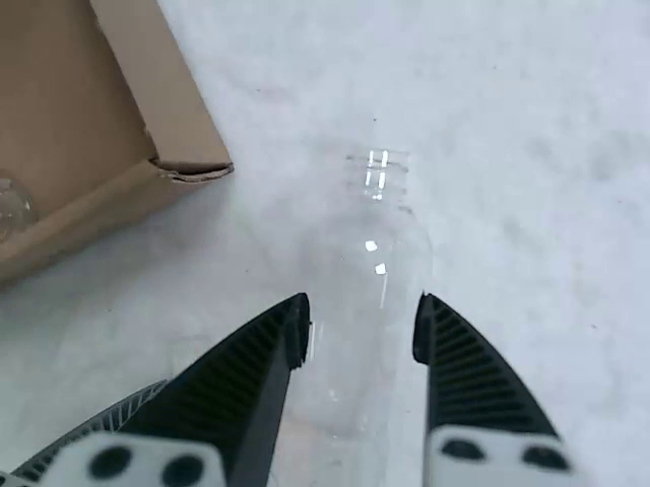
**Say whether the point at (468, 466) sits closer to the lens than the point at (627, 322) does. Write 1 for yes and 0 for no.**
1

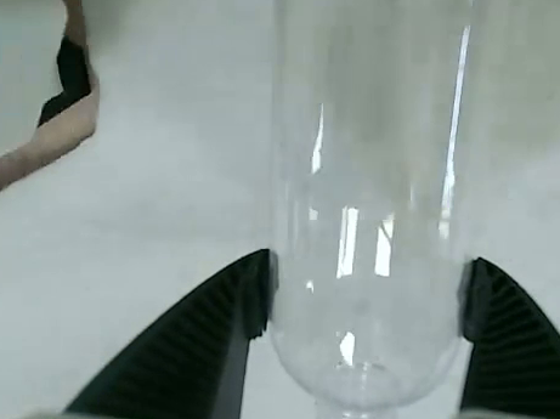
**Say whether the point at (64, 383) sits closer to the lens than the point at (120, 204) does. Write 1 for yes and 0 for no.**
0

